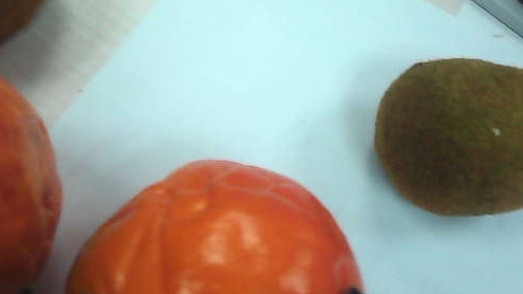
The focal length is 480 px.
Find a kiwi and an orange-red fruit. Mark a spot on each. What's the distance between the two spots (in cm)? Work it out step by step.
Kiwi: at (471, 132), depth ≈ 15.3 cm
Orange-red fruit: at (225, 264), depth ≈ 8.9 cm
Offset across the image ≈ 8.0 cm
Depth offset = 15.3 - 8.9 = 6.4 cm
Total distance = √(offset across the image² + depth offset²) = √(8.0² + 6.4²) = 10.2 cm
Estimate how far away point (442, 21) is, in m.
0.240
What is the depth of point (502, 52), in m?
0.239
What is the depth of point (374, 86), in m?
0.214
